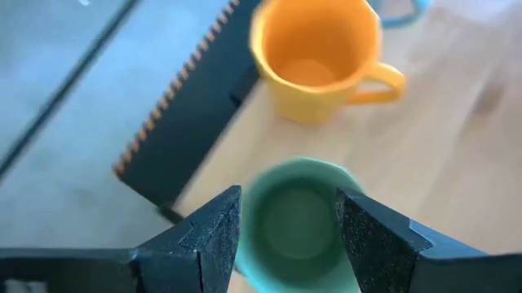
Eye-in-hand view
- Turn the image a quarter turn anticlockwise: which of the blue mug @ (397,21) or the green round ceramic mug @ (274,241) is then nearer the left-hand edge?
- the blue mug
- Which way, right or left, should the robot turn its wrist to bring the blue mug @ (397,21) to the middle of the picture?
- right
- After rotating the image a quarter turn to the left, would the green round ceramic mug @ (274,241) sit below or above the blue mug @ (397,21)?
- below
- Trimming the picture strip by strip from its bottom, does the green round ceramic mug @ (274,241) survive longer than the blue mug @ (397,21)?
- no
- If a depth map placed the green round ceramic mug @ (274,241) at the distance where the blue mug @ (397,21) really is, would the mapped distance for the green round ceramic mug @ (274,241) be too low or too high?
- too high
